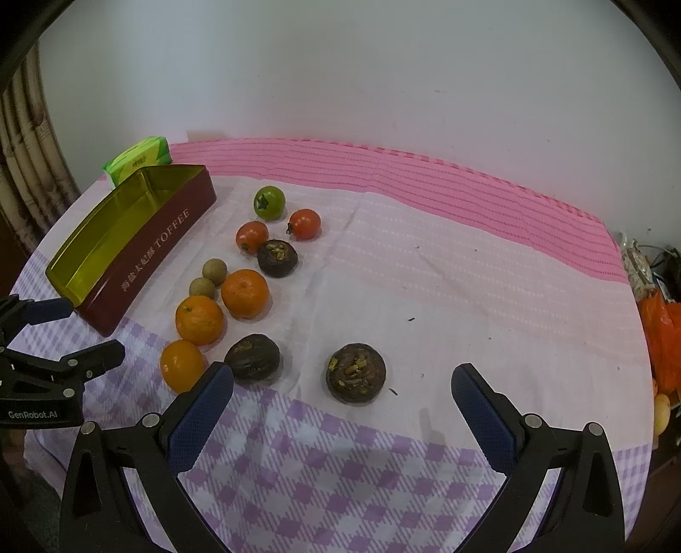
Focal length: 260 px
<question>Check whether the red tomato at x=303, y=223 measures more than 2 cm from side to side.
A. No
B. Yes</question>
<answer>B.</answer>
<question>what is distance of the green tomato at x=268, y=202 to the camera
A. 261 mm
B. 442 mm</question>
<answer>A.</answer>
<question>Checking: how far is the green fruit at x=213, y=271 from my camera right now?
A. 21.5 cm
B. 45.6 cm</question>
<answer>A.</answer>
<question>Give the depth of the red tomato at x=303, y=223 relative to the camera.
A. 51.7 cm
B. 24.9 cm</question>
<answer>B.</answer>
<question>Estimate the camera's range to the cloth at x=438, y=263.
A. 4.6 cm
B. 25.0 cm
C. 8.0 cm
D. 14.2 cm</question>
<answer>B.</answer>
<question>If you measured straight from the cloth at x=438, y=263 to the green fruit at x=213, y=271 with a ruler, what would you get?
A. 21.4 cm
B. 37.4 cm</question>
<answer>A.</answer>
